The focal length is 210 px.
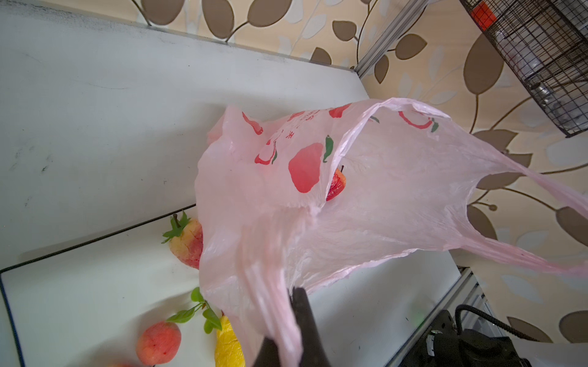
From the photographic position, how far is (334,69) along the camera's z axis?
2.286ft

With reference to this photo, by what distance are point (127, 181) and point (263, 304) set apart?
308 mm

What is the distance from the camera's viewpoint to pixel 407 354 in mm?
394

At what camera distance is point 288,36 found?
57.2 cm

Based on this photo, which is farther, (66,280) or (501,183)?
(501,183)

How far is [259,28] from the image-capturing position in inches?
20.55

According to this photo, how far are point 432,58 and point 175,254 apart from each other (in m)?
0.805

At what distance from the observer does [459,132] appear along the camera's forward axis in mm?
221

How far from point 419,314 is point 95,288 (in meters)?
0.569

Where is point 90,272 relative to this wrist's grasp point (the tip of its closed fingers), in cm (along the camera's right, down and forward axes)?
(-23.0, 4.3, 13.7)

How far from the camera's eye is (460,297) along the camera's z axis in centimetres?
53.9

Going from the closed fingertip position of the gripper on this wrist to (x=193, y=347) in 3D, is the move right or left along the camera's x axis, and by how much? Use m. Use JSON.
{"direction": "left", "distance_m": 0.121}

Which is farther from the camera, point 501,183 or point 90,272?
point 501,183

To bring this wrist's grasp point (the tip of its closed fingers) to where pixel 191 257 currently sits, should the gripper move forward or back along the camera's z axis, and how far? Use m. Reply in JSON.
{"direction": "forward", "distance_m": 0.152}

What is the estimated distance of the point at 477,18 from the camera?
44.4cm

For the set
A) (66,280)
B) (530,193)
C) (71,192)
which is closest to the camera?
(66,280)

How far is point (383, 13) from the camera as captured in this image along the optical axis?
2.031 feet

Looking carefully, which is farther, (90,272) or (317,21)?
(317,21)

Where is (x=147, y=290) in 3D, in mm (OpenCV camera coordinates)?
(-178, 122, 248)

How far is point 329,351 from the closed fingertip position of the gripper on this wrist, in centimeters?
31.5

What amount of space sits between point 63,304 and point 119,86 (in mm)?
297

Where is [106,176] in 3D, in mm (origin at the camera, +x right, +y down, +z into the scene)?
(-256, -9, 279)

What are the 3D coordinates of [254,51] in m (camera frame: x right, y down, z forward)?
(-0.106, -0.334, 0.552)

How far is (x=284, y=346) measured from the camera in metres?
0.062

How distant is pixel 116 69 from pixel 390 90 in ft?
2.523

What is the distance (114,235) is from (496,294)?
0.890 m

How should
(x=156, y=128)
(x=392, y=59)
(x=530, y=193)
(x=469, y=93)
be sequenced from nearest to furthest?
(x=156, y=128) < (x=530, y=193) < (x=469, y=93) < (x=392, y=59)
